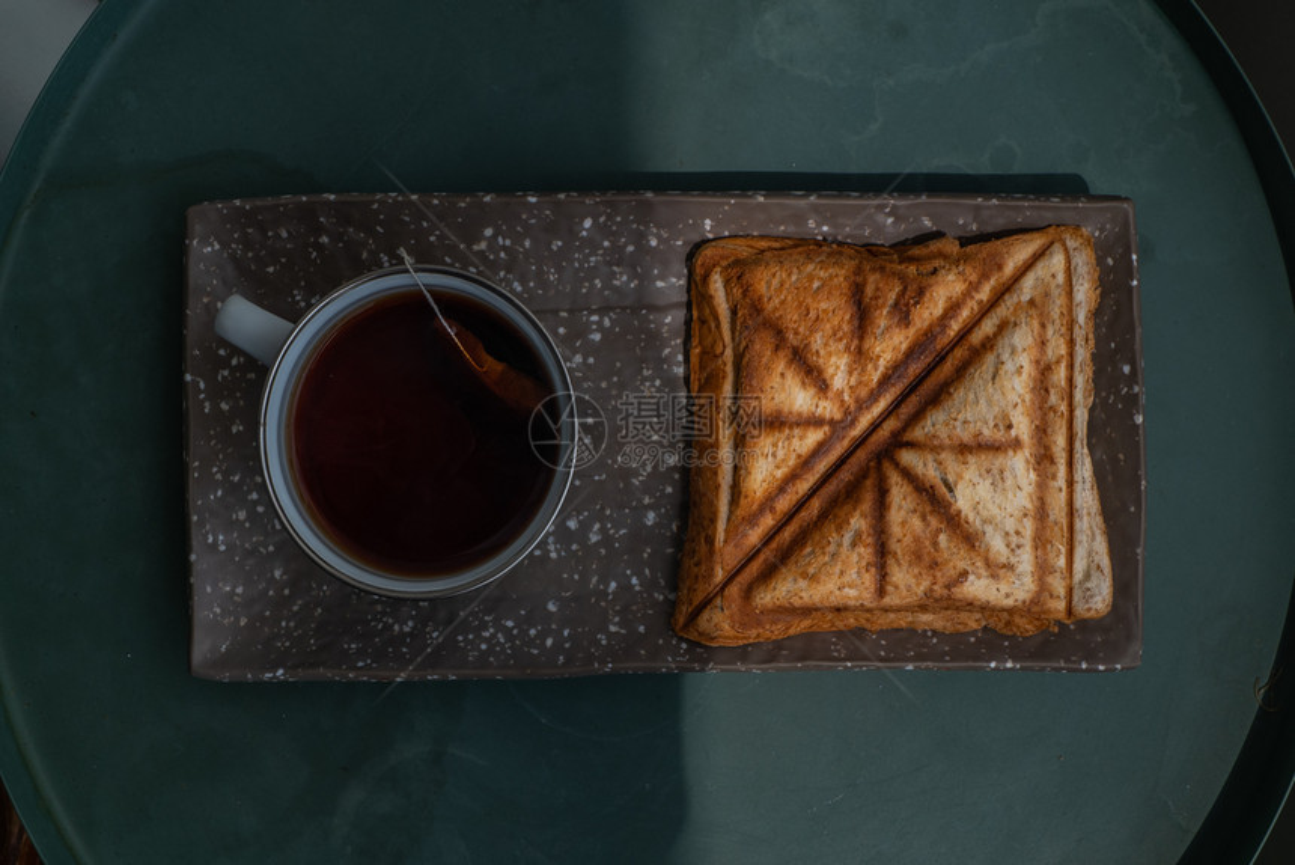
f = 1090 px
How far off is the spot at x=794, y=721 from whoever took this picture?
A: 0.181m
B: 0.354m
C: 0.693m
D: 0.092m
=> B
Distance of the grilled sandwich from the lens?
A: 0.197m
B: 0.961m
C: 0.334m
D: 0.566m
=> C
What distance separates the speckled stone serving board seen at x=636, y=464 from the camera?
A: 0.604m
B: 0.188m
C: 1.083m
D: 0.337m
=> D
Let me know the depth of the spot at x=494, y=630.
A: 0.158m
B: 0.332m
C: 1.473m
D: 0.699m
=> B
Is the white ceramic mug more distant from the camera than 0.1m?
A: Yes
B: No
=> A
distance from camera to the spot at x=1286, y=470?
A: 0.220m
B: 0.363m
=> B
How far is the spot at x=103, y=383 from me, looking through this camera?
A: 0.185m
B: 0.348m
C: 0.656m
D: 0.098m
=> B
